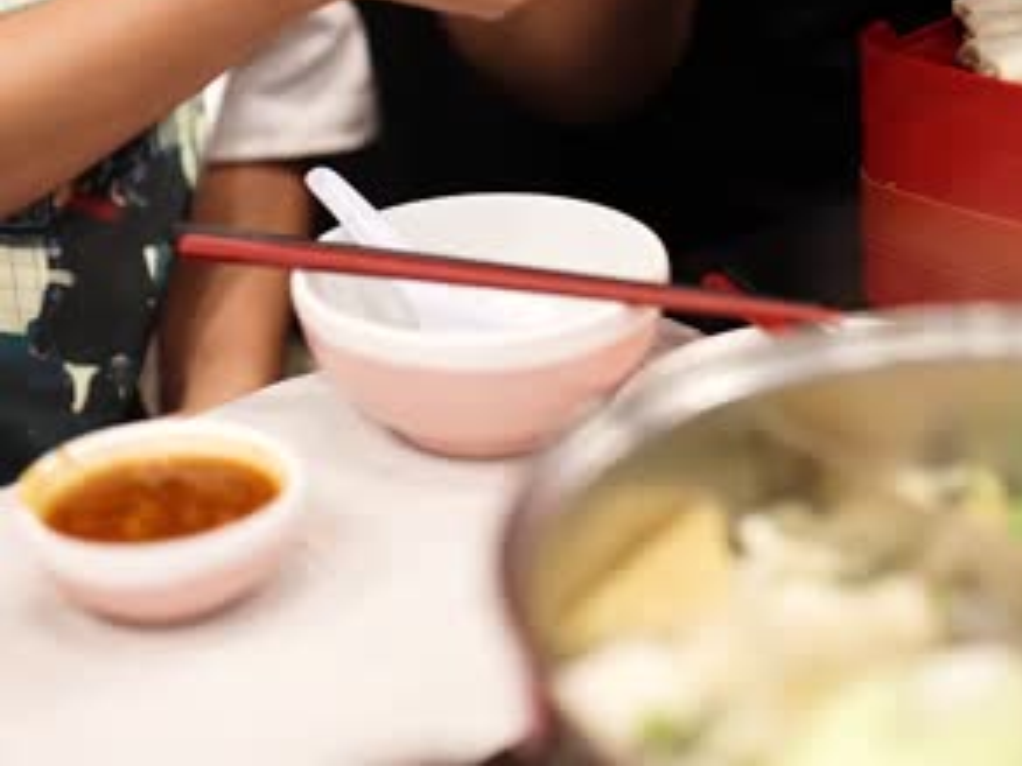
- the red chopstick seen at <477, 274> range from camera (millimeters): 908
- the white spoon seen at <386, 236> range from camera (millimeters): 996
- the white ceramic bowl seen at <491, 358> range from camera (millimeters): 925
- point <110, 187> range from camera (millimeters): 1159
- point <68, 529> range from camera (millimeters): 876
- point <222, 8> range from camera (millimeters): 1065
